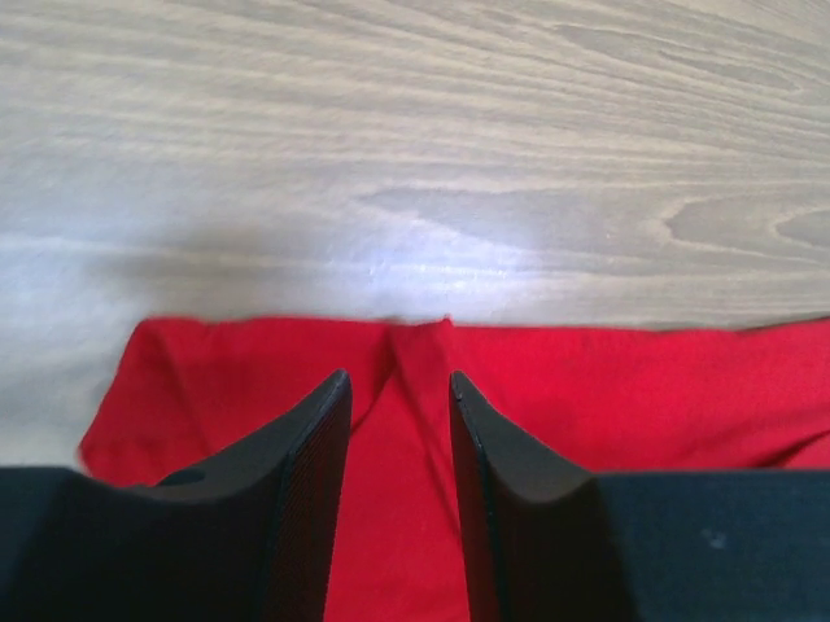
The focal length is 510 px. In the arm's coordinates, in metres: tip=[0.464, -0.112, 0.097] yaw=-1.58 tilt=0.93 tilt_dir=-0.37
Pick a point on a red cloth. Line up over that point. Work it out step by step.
Red cloth: at (615, 398)
Going straight down, the gripper lands at: (331, 358)
Gap right in the picture ≈ 0.163 m
Gap up in the picture ≈ -0.030 m
Picture right, in the arm's axes = (cos(yaw), sin(yaw)) = (cos(-1.58), sin(-1.58)) = (-0.009, -1.000)
Picture up, in the arm's axes = (-sin(yaw), cos(yaw)) = (1.000, -0.009)
Move = gap right × picture right + gap up × picture up = 0.163 × (-0.009, -1.000) + (-0.030) × (1.000, -0.009) = (-0.031, -0.163) m
New position = tip + move = (0.464, -0.112) + (-0.031, -0.163) = (0.433, -0.275) m
Distance to move = √((-0.031)² + (-0.163)²) = 0.166 m
Lined up to begin with (within 0.02 m)? 0.166 ≥ 0.02, so no
